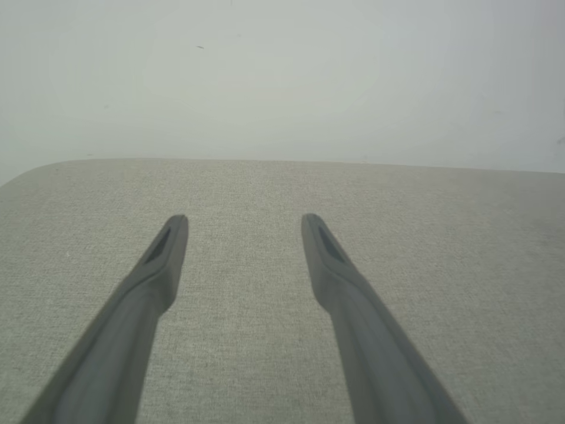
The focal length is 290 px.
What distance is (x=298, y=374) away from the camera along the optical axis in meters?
0.20

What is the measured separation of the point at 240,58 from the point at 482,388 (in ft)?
1.92

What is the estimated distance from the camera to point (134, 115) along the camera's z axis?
0.59 meters

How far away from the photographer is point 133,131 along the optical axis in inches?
24.02

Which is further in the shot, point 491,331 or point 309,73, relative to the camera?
point 309,73

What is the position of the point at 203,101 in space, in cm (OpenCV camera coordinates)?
(-16.7, -23.4, 59.0)

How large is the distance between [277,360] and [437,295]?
0.492 feet

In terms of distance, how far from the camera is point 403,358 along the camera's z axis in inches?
2.40

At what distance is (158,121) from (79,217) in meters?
0.36

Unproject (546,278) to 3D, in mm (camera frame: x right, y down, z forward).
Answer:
(248, 63, 288)

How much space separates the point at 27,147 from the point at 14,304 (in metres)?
0.59

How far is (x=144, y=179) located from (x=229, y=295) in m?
0.25

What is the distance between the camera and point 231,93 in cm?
58.5

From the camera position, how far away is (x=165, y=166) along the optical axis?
0.45m

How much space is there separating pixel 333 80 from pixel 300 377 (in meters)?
0.56

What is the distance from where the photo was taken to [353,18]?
53.3 centimetres

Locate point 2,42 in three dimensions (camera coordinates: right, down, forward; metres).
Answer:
(-0.551, -0.334, 0.486)

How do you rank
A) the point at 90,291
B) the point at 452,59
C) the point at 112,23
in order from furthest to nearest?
1. the point at 452,59
2. the point at 112,23
3. the point at 90,291

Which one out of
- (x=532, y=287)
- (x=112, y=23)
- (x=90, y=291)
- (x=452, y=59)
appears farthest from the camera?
(x=452, y=59)

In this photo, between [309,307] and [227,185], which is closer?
[309,307]

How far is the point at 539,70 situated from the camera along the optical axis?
2.020 ft

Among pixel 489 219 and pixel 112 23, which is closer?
pixel 489 219

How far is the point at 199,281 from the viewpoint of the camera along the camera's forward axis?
24.6 centimetres
